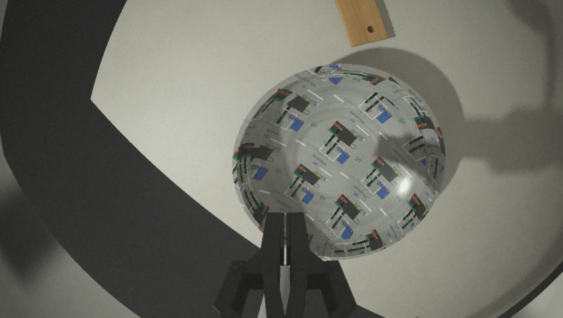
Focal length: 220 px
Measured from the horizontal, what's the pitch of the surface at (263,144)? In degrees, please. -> about 37 degrees
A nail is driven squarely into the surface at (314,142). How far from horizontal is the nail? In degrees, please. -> about 90 degrees
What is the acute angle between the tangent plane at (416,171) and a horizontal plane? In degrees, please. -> about 44 degrees
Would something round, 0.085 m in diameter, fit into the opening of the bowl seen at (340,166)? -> yep
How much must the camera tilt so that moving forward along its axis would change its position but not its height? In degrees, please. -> about 65 degrees
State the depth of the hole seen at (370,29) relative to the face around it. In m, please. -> about 0.007 m
